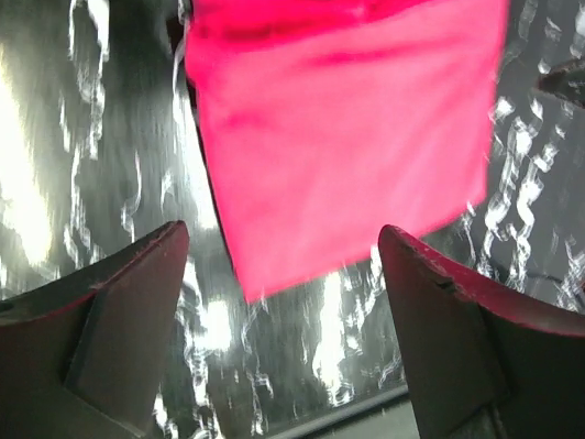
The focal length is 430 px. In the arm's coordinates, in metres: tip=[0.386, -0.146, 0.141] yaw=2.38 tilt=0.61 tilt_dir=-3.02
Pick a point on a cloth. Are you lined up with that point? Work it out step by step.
Cloth: pixel (346, 32)
Spot straight below the gripper: (201, 136)
Error right in the picture ~ 0.085 m
Error up in the picture ~ 0.057 m
Picture right, in the arm's axes = (cos(yaw), sin(yaw)) = (cos(2.38), sin(2.38)) = (-0.724, 0.690)
Picture up, in the arm's axes = (-sin(yaw), cos(yaw)) = (-0.690, -0.724)
Move = error right * picture right + error up * picture up = 0.085 * (-0.724, 0.690) + 0.057 * (-0.690, -0.724) = (-0.101, 0.017) m
New position = tip + move = (0.386, -0.146) + (-0.101, 0.017) = (0.285, -0.129) m
Length of the move = sqrt((-0.101)**2 + 0.017**2) = 0.102 m
Lined up (within 0.02 m)? 0.102 >= 0.02, so no
